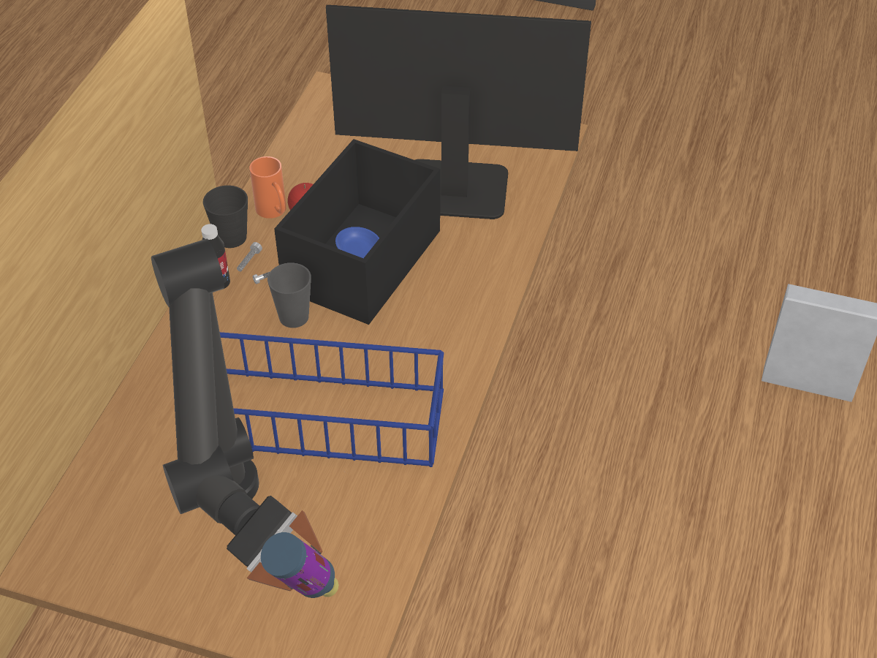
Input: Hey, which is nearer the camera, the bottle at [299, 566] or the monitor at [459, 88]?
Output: The bottle
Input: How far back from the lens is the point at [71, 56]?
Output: 4.47 m
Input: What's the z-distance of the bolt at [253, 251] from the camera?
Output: 2.64 m
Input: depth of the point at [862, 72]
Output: 4.42 m
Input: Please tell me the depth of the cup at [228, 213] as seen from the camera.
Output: 2.69 m
